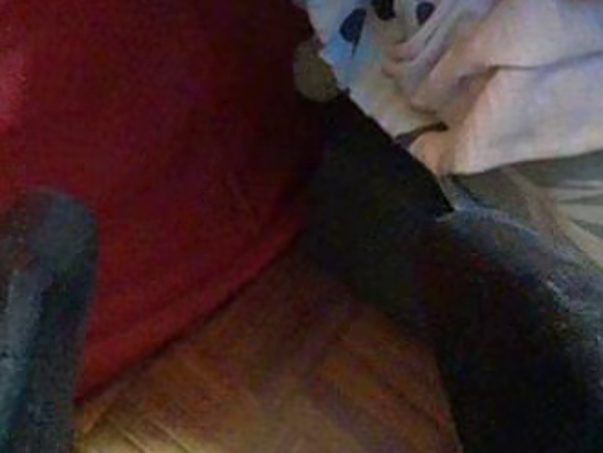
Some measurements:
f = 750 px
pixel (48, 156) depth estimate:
387 millimetres.
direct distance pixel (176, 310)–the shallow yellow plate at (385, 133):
No shallow yellow plate visible.
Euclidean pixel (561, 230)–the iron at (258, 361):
Not found.
